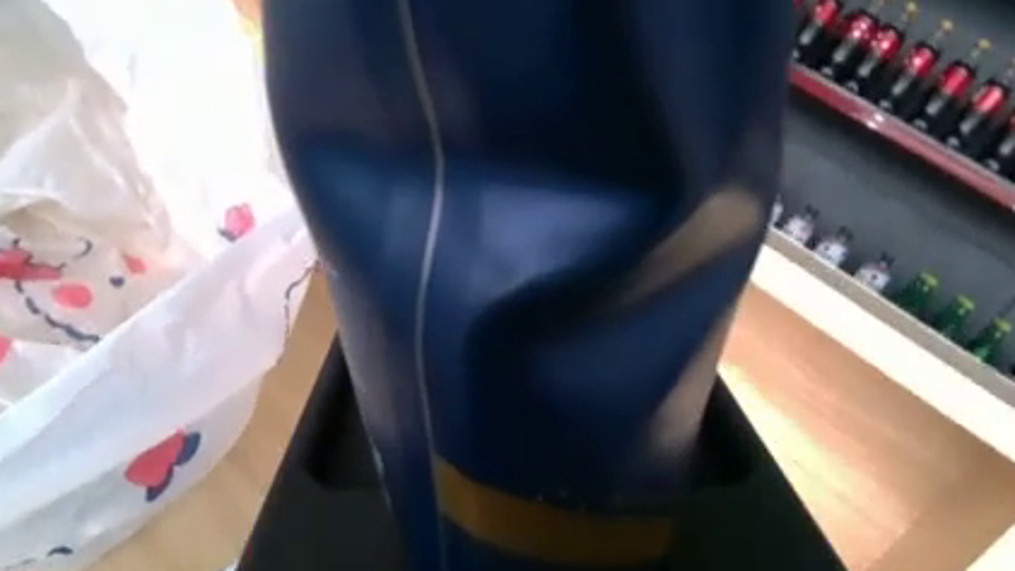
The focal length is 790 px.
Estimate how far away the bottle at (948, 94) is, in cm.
202.7
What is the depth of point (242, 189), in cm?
33.8
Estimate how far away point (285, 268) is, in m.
0.27
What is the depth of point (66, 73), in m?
0.35
